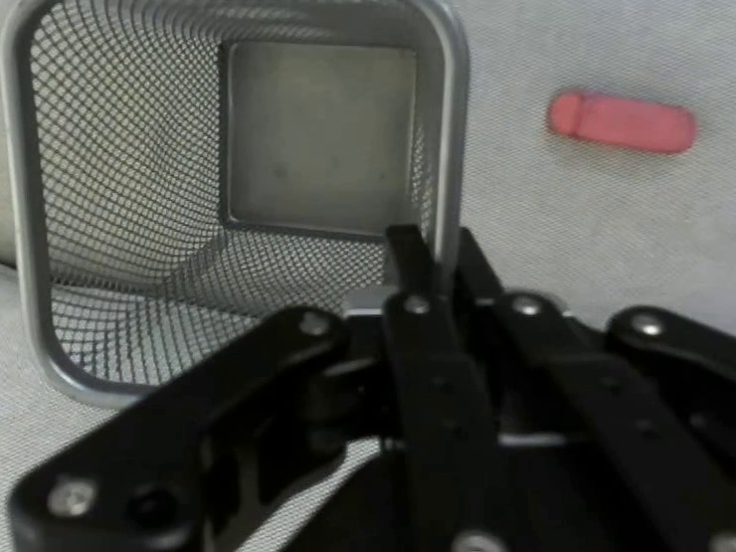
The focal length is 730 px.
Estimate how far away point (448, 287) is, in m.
0.143
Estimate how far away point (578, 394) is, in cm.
9.6
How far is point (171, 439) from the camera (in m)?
0.093
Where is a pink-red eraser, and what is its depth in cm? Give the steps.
Position in the image: (623, 122)
Opposite edges: (618, 146), (626, 99)
Size in the image = √((626 - 618)² + (146 - 99)²) = 48 px
True size ≈ 2.0 cm
Distance from the camera = focal length · true size / size in the image = 730 · 2.0 / 48 = 30.4 cm
